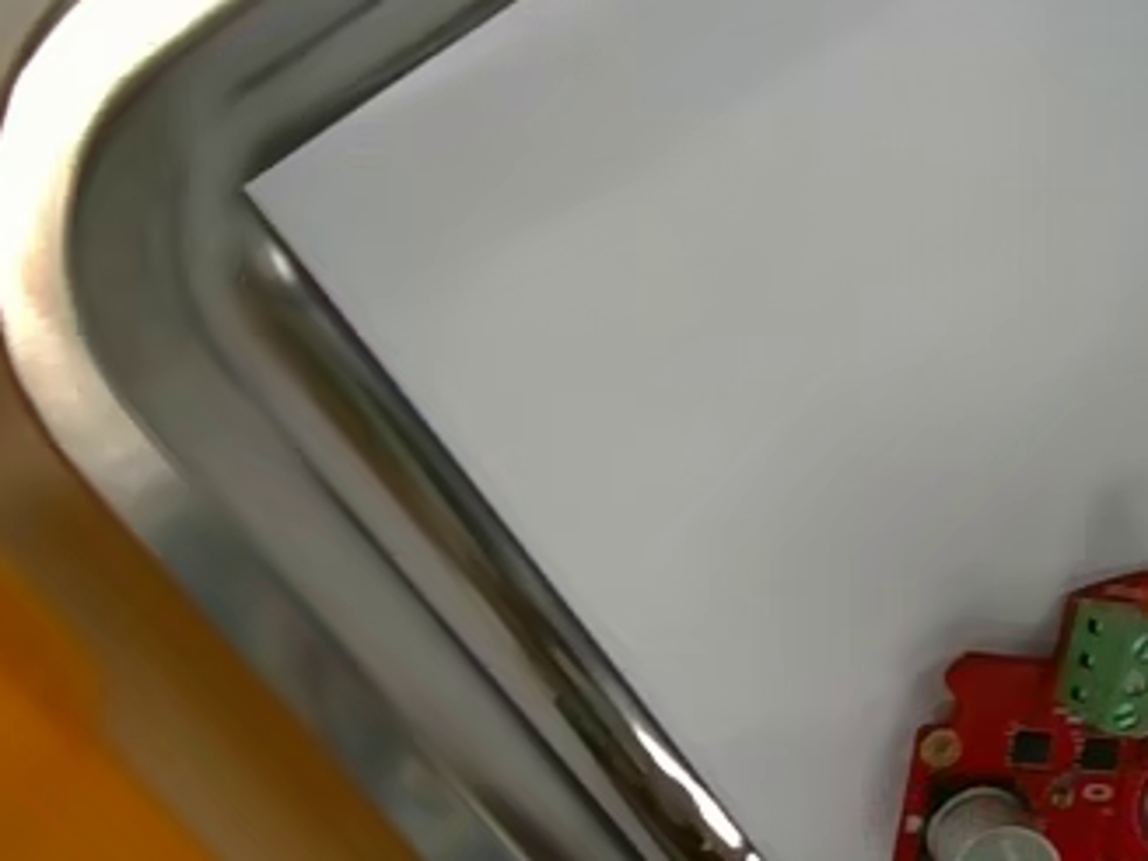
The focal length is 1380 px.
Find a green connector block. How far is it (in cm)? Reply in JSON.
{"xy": [1111, 666], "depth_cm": 19.3}
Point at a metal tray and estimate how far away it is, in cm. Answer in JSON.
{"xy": [131, 274], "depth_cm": 15.3}
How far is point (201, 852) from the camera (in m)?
0.204
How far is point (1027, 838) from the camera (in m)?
0.187
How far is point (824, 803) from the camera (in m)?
0.211
